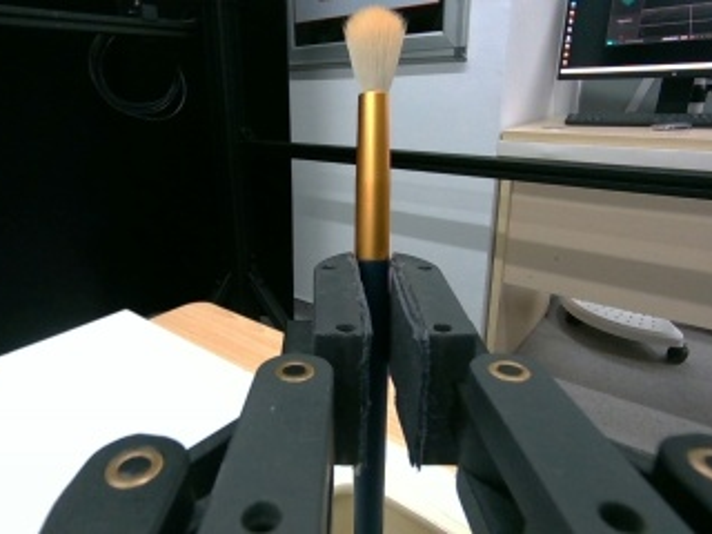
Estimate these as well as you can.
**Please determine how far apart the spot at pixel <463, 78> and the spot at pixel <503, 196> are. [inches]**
Looks like 12.4 in.

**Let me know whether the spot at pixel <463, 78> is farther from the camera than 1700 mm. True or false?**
False.

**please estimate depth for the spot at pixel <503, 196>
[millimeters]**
Roughly 1280 mm from the viewpoint.

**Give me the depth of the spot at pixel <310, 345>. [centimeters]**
Maybe 8.5 cm.

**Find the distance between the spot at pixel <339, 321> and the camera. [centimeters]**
Roughly 8.1 cm.

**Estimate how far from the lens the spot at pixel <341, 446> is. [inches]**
Estimated at 3.1 in.

